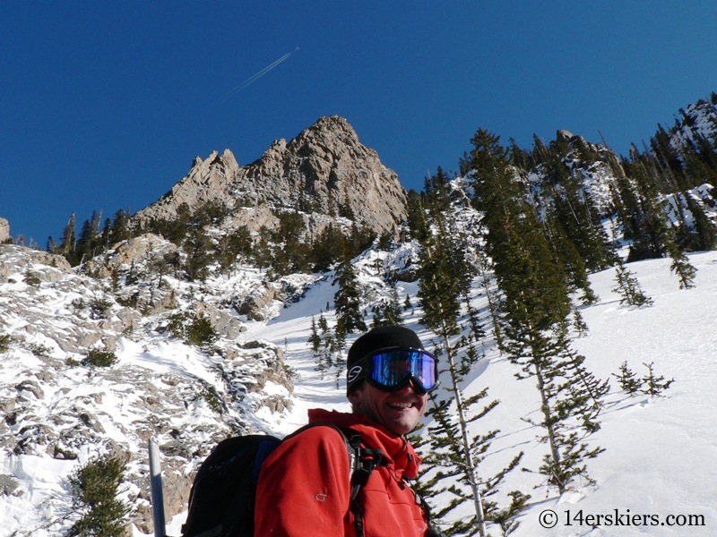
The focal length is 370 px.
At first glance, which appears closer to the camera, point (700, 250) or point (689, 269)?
point (689, 269)

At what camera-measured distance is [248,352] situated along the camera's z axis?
1197 inches

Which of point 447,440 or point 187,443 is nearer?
point 447,440

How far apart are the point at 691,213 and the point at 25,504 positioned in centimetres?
8552

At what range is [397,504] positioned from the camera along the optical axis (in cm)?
216

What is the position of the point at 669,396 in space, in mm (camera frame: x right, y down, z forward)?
(12125, 4986, 14641)

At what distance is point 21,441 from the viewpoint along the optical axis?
43.0ft

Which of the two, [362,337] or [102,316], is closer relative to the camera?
[362,337]

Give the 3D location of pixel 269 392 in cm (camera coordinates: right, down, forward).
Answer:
(-635, 883, 2669)

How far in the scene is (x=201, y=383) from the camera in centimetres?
2156

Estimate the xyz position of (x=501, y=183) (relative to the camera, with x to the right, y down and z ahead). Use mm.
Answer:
(12997, -7782, 34094)

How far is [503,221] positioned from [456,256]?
27.7m

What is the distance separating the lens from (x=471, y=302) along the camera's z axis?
53.2 meters

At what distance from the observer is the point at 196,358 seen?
2564 centimetres

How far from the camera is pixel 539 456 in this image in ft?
49.2

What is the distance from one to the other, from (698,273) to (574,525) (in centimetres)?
4410

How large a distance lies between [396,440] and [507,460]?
49.9ft

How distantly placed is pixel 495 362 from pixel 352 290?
2710 centimetres

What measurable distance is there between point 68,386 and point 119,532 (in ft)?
28.1

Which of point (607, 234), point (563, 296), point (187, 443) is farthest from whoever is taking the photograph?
point (607, 234)

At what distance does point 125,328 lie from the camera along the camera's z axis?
2608 centimetres

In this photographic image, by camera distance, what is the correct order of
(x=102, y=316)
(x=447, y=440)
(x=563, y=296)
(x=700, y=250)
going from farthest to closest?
(x=700, y=250)
(x=563, y=296)
(x=102, y=316)
(x=447, y=440)

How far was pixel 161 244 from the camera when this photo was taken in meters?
77.3
